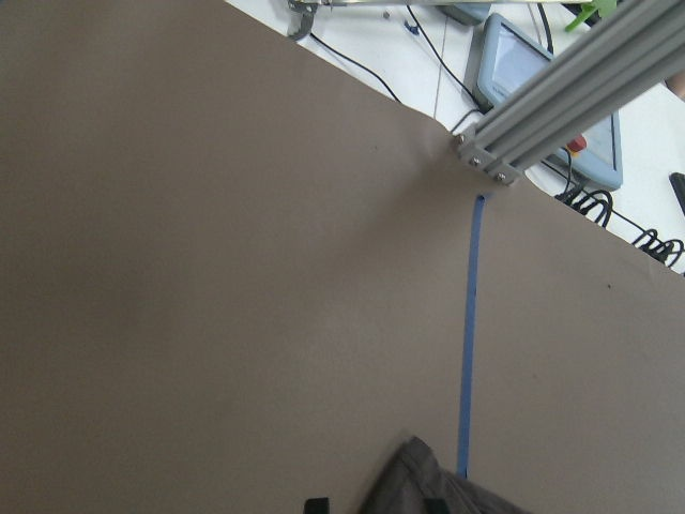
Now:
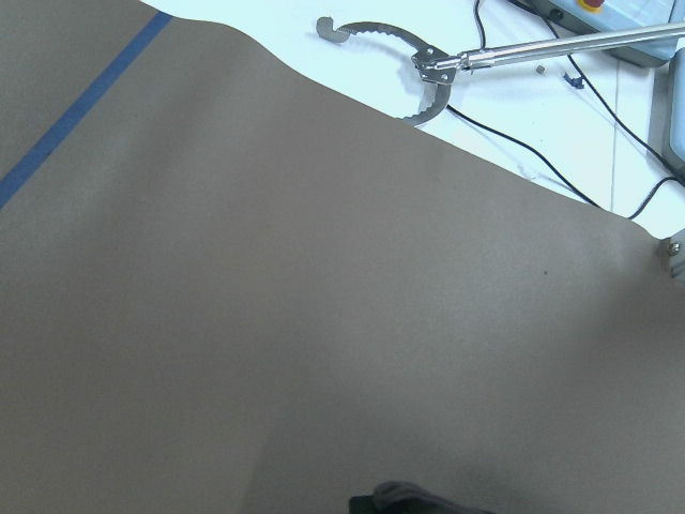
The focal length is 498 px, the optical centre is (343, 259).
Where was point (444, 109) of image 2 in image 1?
[308, 36]
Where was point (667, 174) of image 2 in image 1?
[474, 106]
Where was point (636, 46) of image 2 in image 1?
[458, 6]
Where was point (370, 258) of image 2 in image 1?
[253, 124]
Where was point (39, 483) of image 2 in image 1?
[20, 243]
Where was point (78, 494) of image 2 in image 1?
[51, 252]
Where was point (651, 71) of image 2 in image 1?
[471, 28]
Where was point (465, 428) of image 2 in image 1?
[318, 235]
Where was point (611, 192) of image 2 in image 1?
[434, 116]
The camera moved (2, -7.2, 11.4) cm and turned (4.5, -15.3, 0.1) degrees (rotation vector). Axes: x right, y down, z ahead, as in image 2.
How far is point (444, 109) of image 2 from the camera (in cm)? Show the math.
In image 1: (308, 36)
Lens distortion: small
With the camera's turn undone = (308, 36) rotated by (-4.5, 15.3, -0.1) degrees = (441, 78)
Disparity in y = 78 − 109 = -31 px
Pixels from centre = 78 − 259 = -181 px
Depth = (focal length × move down − pixels from centre × move ahead) / disparity = (498 × (-7.2) − (-181) × 11.4) / (-31) = (-3585.6 − (-2063.4)) / (-31) = -1522.2 / (-31) = 49.1 cm
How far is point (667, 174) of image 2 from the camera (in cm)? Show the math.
In image 1: (474, 106)
Lens distortion: small
With the camera's turn undone = (474, 106) rotated by (-4.5, 15.3, -0.1) degrees = (626, 133)
Disparity in x = 626 − 667 = -41 px
Pixels from centre = 626 − 343 = 283 px
Depth = (focal length × move right − pixels from centre × move ahead) / disparity = (498 × 2 − 283 × 11.4) / (-41) = (996 − 3226.2) / (-41) = -2230.2 / (-41) = 54.4 cm
